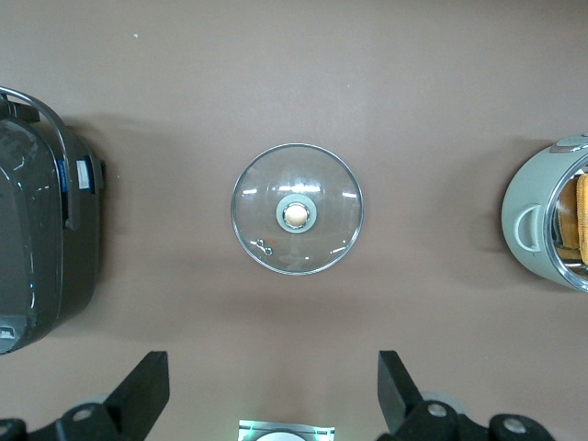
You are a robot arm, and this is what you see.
- Depth reading at the spot at column 312, row 143, in cm? Round it.
- 63 cm
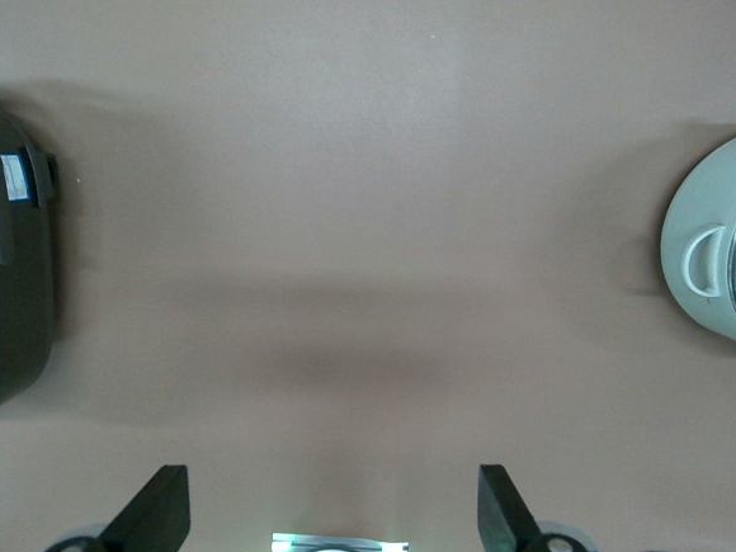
- Depth reading at the spot at column 244, row 316, in cm? Round it.
- 62 cm
